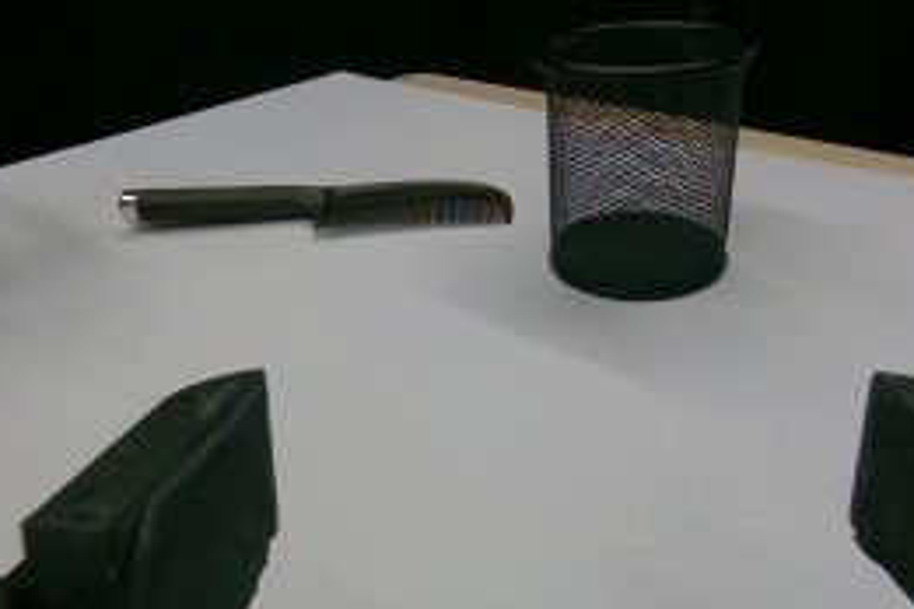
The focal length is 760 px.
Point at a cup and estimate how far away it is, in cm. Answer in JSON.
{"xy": [642, 75], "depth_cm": 27.1}
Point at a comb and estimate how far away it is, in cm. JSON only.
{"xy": [421, 201], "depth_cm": 42.1}
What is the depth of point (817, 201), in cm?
40.6
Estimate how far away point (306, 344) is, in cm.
31.9
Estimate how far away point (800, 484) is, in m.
0.234
